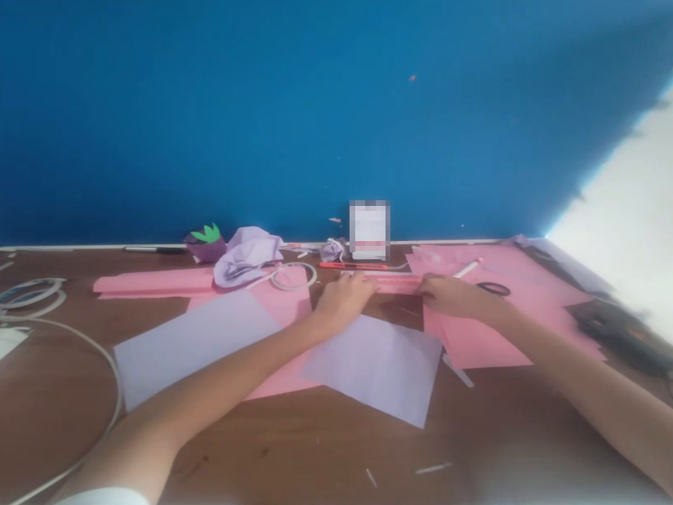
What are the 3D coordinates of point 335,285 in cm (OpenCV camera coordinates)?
(0.0, 7.0, 41.6)

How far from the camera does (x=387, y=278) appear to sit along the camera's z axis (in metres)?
0.497

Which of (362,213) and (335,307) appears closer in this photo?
(335,307)

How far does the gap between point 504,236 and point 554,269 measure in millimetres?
133

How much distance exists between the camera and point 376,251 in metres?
0.525

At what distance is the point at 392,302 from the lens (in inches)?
18.26

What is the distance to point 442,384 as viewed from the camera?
1.124ft

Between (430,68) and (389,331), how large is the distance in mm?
634

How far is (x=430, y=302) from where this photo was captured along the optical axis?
40.2 cm

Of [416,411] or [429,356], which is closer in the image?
[416,411]

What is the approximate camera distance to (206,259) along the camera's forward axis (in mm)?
584

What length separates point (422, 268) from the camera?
1.739ft

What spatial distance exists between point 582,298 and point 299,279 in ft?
1.701

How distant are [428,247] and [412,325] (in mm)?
267

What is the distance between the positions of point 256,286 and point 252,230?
167 mm

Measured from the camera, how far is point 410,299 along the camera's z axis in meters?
0.467

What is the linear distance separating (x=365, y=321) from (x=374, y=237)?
21.8 centimetres

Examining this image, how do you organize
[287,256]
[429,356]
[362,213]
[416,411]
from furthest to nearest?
[287,256] > [362,213] > [429,356] > [416,411]

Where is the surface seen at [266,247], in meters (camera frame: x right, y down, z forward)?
(-0.143, -0.016, 0.534)

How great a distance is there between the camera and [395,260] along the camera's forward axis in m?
0.558

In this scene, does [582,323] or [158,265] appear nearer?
[582,323]

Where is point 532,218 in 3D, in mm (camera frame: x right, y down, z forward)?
(432, -99, 539)

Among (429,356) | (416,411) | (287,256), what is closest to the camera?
(416,411)
